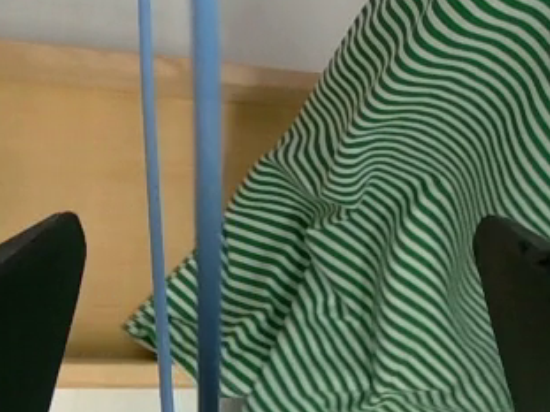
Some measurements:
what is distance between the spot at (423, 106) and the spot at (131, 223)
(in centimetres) About 26.4 centimetres apart.
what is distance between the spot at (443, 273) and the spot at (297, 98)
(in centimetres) About 17.9 centimetres apart.
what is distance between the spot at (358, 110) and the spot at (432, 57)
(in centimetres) About 6.9 centimetres apart.
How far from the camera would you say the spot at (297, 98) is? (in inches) It's roughly 21.5 inches from the lens.
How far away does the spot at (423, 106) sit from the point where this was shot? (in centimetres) It's about 36.6 centimetres away.
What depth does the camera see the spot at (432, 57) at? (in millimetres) Roughly 321 millimetres from the viewpoint.
